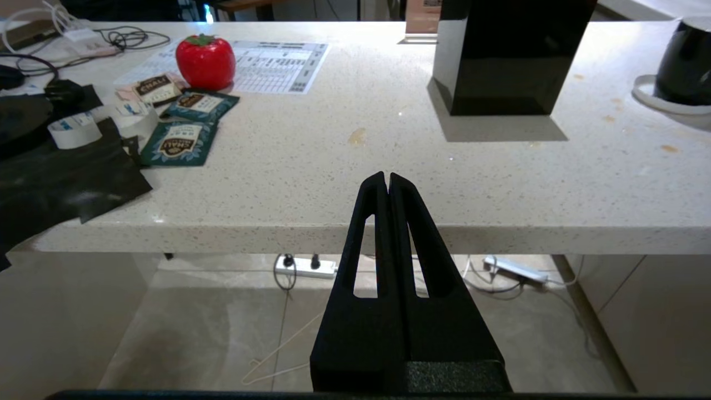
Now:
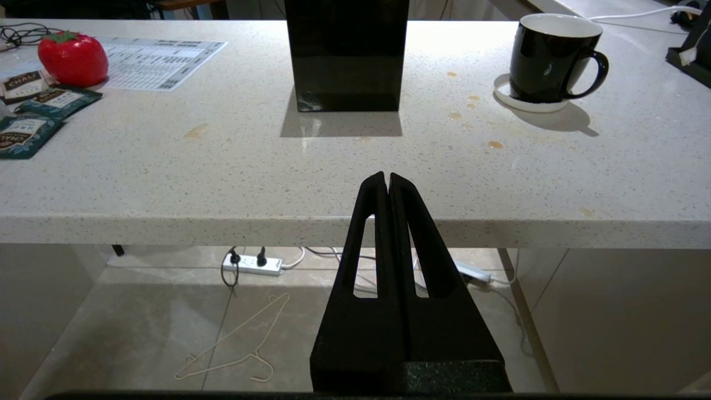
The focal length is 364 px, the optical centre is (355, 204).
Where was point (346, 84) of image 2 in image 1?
[506, 88]
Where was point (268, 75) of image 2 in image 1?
[393, 77]
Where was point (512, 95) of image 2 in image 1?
[659, 97]
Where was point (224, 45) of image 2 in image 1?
[329, 46]
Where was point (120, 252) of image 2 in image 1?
[169, 256]
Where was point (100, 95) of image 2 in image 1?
[237, 99]
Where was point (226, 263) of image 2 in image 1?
[279, 266]
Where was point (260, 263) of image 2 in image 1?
[314, 266]
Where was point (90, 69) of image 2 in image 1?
[223, 72]
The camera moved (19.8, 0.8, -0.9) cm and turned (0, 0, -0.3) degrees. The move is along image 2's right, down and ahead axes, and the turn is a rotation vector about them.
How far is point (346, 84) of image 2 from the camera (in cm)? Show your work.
Same point in image 1: (506, 88)
Lens distortion: small
Corrected for the turn = (506, 88) rotated by (0, 0, 0.3) degrees = (507, 89)
Parallax in x = 507 - 346 = 161 px
Pixels from centre = 507 - 355 = 152 px
Depth = (focal length · move right - pixels from centre · move ahead) / parallax = (364 · 19.8 - 152 · (-0.9)) / 161 = (7207.2 - (-136.8)) / 161 = 7344 / 161 = 45.6 cm
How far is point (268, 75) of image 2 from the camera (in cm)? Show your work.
Same point in image 1: (393, 77)
Lens distortion: small
Corrected for the turn = (393, 77) rotated by (0, 0, 0.3) degrees = (394, 77)
Parallax in x = 394 - 268 = 126 px
Pixels from centre = 394 - 355 = 39 px
Depth = (focal length · move right - pixels from centre · move ahead) / parallax = (364 · 19.8 - 39 · (-0.9)) / 126 = (7207.2 - (-35.1)) / 126 = 7242.3 / 126 = 57.5 cm
